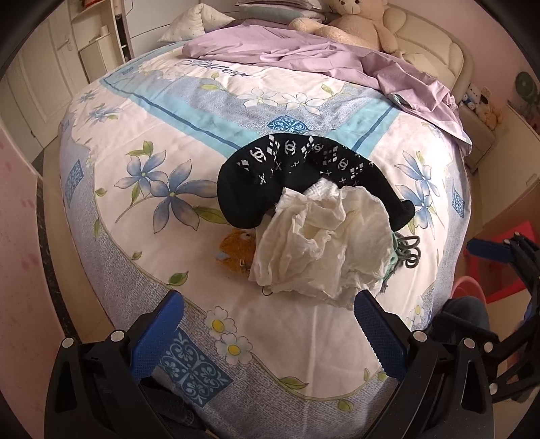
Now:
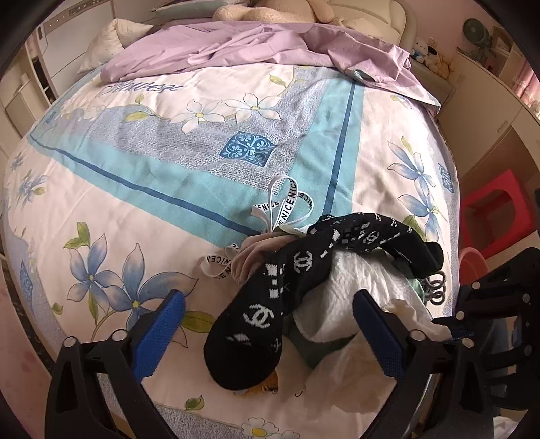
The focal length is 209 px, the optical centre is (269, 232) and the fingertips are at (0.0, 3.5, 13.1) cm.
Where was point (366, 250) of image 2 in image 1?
[343, 180]
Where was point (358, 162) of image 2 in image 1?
[370, 156]
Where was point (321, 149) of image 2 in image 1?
[343, 140]
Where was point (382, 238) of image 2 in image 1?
[350, 166]
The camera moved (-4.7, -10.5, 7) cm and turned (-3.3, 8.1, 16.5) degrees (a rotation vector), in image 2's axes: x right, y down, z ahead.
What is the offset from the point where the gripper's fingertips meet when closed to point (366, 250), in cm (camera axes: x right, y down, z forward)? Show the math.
Same point in image 1: (343, 180)
Lens distortion: too large to triangulate
Estimated depth: about 16.3 cm
Right of the camera: about 8.2 cm
Down from the camera: about 1.4 cm
From the fingertips = (right, down, depth) - fingertips = (8.2, 1.4, 16.3) - (0.0, 3.5, 13.1) = (8.2, -2.1, 3.2) cm
Between the fingers? no
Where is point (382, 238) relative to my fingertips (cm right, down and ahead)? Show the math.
Same point in image 1: (350, 166)
Lens distortion: too large to triangulate
Estimated depth: about 15.0 cm
Right of the camera: about 9.0 cm
Down from the camera: about 0.5 cm
From the fingertips = (right, down, depth) - fingertips = (9.0, 0.5, 15.0) - (0.0, 3.5, 13.1) = (9.0, -3.0, 1.9) cm
Between the fingers? no
